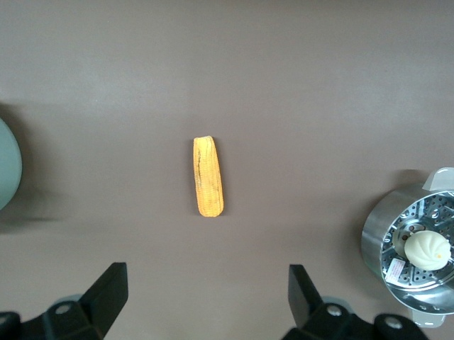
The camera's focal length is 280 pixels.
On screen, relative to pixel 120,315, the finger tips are higher.
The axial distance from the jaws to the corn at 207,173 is 13.8in.
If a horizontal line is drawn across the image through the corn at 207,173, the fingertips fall below it.
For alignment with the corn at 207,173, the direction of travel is left.
